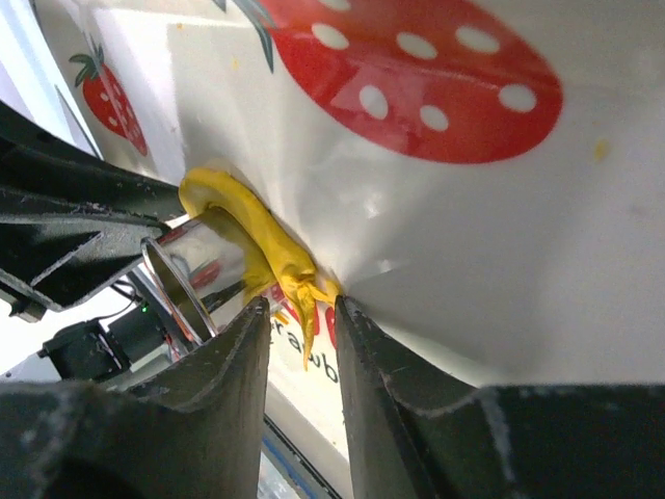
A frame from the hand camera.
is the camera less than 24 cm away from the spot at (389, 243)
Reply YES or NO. YES.
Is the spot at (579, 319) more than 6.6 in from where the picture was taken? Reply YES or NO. NO.
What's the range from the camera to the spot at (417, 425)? 4.6 cm.
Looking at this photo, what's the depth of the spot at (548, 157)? 6.8 cm.
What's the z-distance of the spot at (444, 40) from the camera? 6.8 cm.
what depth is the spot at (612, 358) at 7.8 cm.
